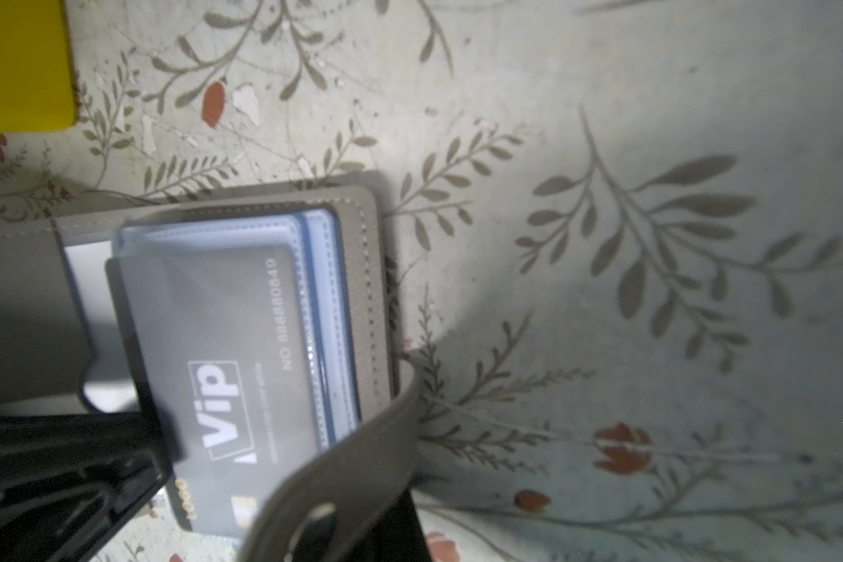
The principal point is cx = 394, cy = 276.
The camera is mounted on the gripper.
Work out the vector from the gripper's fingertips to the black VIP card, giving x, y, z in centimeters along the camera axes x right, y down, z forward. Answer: -4.3, -4.4, -0.5
